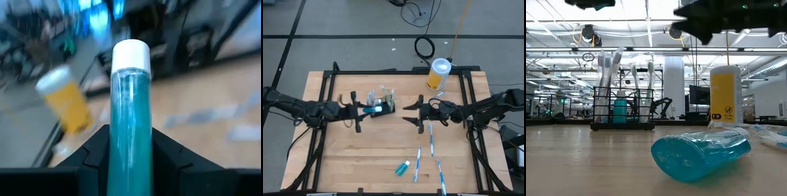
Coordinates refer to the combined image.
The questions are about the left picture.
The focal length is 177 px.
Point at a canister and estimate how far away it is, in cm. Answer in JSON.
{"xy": [63, 103], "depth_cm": 50.4}
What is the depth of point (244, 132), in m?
0.379
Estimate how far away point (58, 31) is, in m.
4.666
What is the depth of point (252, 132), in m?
0.371
